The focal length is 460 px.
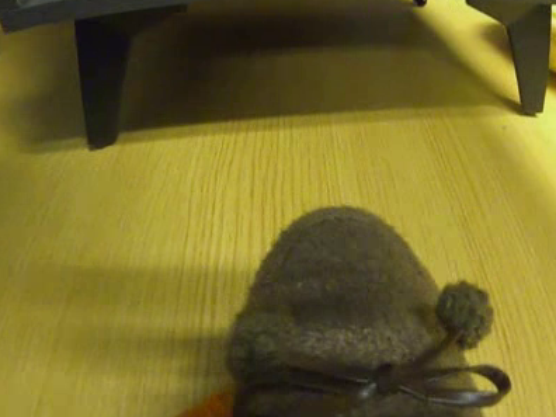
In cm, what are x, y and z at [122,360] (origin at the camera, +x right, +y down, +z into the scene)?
(-7.0, 7.9, 19.0)

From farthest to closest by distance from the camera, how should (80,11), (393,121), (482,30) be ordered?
(482,30) → (393,121) → (80,11)

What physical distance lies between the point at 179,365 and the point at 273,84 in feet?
0.810

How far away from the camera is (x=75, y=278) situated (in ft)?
0.729

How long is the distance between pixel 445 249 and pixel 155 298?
151mm

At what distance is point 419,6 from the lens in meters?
0.461

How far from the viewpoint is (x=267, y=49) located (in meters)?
0.384

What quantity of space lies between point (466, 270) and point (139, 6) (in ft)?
0.755

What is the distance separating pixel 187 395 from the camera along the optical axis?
0.179 m

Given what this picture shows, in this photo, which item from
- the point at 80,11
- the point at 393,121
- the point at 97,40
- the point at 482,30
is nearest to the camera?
the point at 80,11

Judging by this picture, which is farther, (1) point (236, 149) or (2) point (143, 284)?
(1) point (236, 149)

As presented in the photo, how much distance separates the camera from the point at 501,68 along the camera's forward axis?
1.203 feet

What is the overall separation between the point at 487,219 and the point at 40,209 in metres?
0.266

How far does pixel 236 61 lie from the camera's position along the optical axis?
37.0cm

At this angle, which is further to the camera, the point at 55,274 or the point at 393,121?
the point at 393,121

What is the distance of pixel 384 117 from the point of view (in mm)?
312

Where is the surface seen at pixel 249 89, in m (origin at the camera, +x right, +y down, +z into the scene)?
(-0.022, -0.104, 0.339)

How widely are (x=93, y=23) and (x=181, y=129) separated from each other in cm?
10.3

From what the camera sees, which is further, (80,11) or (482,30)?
(482,30)

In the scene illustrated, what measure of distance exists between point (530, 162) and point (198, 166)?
219 mm

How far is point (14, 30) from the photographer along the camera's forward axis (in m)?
0.204

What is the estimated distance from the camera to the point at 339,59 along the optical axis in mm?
370

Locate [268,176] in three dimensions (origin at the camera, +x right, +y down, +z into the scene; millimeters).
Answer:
(-5, -22, 272)
